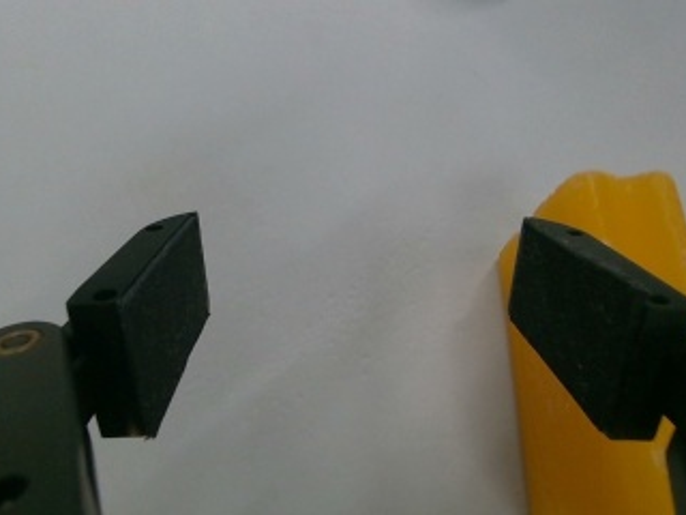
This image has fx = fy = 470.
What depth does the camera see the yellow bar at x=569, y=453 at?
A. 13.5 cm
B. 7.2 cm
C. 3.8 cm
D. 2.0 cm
A.

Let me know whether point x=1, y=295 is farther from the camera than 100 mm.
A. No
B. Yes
B.

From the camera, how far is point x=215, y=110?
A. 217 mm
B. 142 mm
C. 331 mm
A.

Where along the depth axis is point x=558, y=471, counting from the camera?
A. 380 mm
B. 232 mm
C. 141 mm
C.

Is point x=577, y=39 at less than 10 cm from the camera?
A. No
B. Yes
A.

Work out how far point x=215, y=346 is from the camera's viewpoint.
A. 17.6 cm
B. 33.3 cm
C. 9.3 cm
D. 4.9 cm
A.

